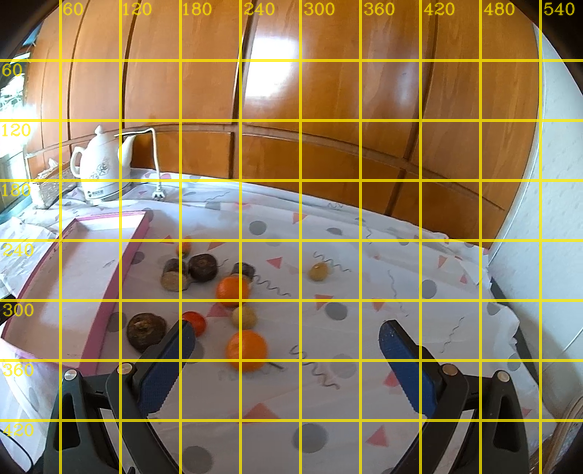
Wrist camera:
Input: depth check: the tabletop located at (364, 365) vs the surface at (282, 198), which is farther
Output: the surface at (282, 198)
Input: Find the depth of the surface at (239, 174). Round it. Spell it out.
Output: twenty inches
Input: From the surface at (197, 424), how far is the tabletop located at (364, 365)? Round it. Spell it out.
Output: seven inches
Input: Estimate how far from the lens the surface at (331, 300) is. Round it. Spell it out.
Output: twelve inches
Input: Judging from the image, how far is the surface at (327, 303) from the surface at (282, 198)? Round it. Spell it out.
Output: eleven inches
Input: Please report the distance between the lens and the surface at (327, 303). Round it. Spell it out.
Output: eleven inches
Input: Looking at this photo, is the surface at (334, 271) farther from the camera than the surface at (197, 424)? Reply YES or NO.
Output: YES
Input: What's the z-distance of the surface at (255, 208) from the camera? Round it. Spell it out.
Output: sixteen inches
